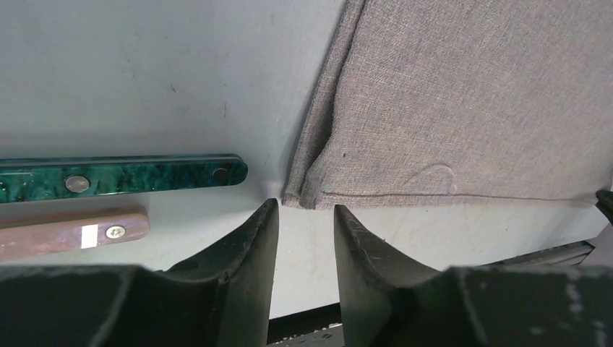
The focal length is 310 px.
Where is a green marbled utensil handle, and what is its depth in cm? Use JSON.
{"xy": [52, 178], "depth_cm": 9.6}
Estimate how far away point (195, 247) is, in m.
0.147
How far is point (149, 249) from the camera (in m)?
0.136
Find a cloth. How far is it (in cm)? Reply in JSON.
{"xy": [460, 113], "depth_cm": 19.2}
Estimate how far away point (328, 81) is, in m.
0.134
